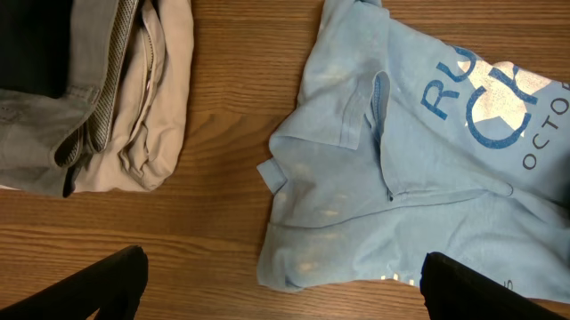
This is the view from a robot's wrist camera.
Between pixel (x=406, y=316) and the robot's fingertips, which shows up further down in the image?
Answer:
pixel (x=406, y=316)
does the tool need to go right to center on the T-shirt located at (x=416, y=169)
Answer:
yes
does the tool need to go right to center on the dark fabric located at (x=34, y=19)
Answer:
no
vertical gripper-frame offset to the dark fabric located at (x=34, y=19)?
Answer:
7.3 centimeters up
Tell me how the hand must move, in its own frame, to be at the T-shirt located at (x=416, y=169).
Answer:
11.4 centimeters right, then 4.6 centimeters down, then 15.3 centimeters forward
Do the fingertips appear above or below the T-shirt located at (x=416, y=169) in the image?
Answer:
below
